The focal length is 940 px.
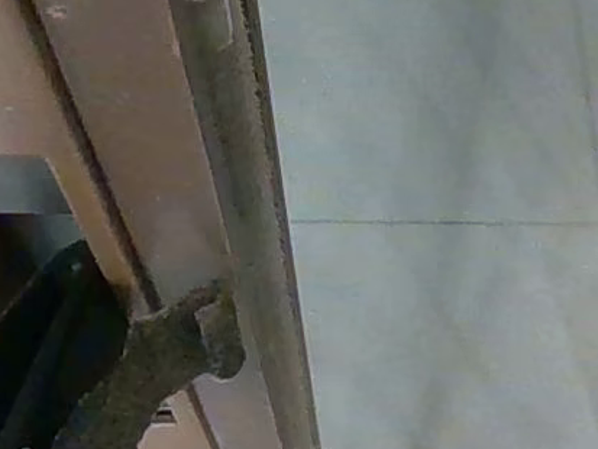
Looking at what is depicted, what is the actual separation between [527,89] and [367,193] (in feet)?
1.000

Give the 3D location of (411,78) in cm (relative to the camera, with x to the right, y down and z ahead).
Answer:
(17.7, -22.4, 143.3)

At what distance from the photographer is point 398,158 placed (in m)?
1.372

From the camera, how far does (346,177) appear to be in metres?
1.368

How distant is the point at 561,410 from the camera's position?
1180 mm

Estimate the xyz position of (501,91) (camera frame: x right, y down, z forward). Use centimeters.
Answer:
(31.2, -20.4, 140.9)

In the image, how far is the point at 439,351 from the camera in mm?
1235

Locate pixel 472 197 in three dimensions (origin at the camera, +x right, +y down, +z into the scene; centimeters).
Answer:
(25.4, -4.0, 133.4)

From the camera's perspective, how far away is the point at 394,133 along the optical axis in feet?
4.564

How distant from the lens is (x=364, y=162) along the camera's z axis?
1.375 metres

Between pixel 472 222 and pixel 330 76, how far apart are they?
32.6 cm

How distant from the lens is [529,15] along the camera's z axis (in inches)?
57.85

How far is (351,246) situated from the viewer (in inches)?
51.84

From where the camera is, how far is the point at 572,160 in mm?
1345
